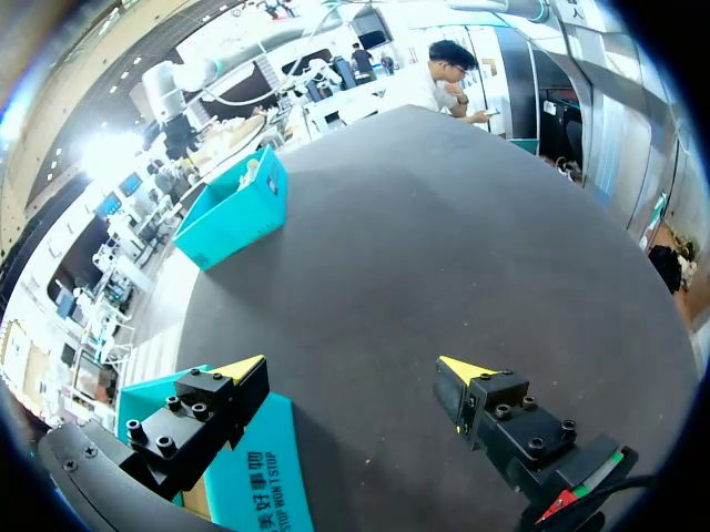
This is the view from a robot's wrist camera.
Q: which one closer to camera, the point at (303,89) or the point at (307,302)? Answer in a sentence.
A: Pretty sure it's the point at (307,302).
Q: So how far away from us is the point at (311,94) in this picture (cm)? Tell me briefly.
A: Roughly 297.2cm from the viewpoint.
Q: Which one is more in the foreground, the point at (219,228) or the point at (282,167)? Answer in a sentence.
A: The point at (219,228) is nearer the lens.
Q: Which is closer to the camera if you compare the point at (335,218) and the point at (403,231)? Answer in a sentence.
A: The closer one is the point at (403,231).
Q: How much distance lies between the point at (311,94) and the point at (335,218), point to point (cm)? Answer in a sentence.
A: They're about 376.2cm apart.
Q: Estimate the true distance between the point at (307,302) and the point at (403,231). Give it in cm. Answer in a sentence.
A: My estimate is 20.0cm.
